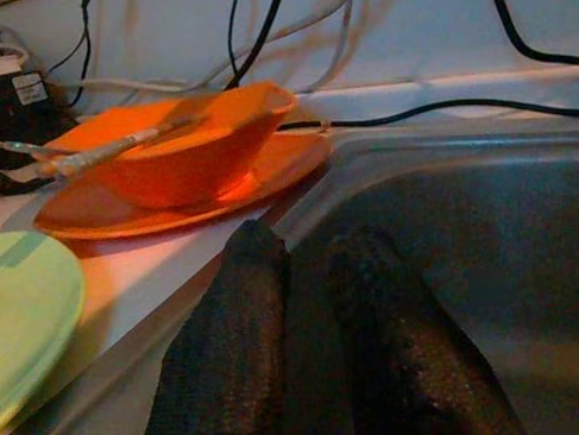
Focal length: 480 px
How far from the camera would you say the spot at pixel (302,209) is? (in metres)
I'd say 0.304m.
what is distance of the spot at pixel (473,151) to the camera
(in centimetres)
The spot at pixel (473,151) sits about 34.8cm away.
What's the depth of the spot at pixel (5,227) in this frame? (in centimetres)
Approximately 37.4cm.
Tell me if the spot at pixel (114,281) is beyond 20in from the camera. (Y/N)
N
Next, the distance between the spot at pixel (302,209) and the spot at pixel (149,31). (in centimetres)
The distance is about 34.6cm.
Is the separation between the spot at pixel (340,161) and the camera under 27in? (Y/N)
Y
